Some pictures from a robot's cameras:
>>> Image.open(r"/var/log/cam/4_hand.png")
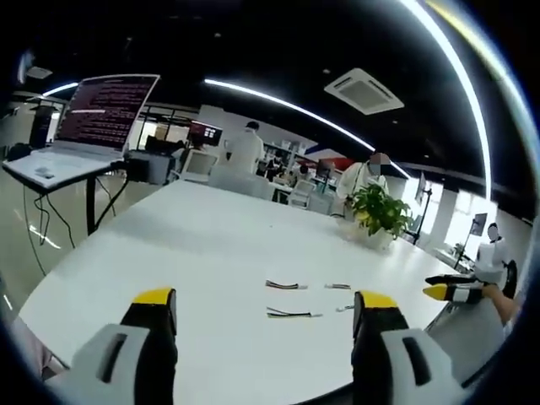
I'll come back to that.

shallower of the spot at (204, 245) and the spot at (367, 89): spot at (204, 245)
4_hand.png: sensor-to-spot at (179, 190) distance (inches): 32.9
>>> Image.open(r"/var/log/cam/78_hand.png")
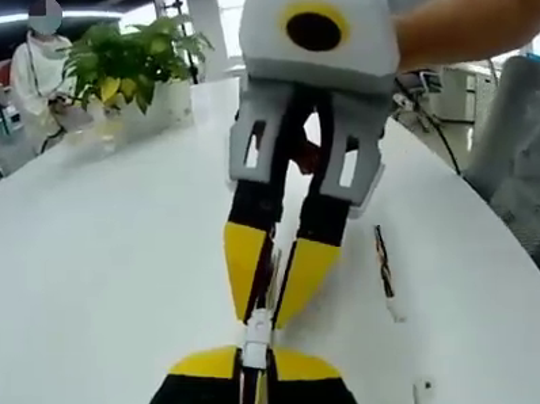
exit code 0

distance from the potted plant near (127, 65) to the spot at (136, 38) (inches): 2.8
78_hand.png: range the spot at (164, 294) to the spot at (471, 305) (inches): 8.6
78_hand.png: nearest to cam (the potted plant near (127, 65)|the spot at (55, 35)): potted plant near (127, 65)
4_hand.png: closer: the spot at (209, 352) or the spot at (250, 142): spot at (209, 352)
